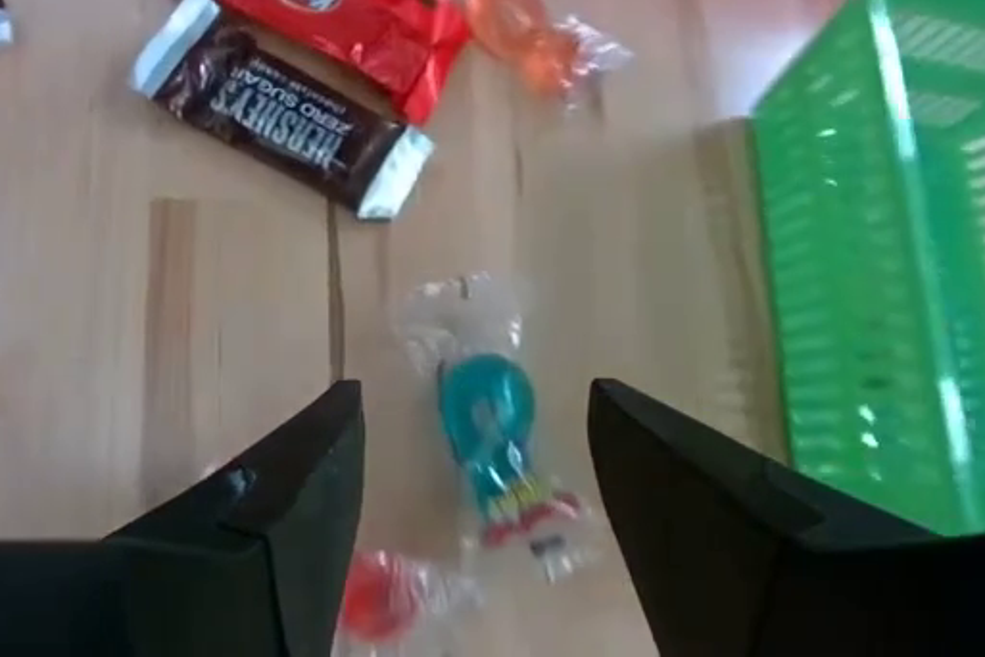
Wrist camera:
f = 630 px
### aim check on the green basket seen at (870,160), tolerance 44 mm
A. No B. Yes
A

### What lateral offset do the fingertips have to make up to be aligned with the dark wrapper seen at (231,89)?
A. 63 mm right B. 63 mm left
B

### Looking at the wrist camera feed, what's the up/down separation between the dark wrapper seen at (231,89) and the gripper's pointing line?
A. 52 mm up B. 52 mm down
A

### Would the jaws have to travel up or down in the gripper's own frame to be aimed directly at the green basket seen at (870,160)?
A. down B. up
B

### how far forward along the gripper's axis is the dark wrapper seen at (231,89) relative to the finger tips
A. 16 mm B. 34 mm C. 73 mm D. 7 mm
C

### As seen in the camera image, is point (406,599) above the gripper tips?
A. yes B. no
B

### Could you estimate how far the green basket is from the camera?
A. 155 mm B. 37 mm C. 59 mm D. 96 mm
A

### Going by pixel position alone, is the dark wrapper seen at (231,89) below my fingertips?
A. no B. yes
A

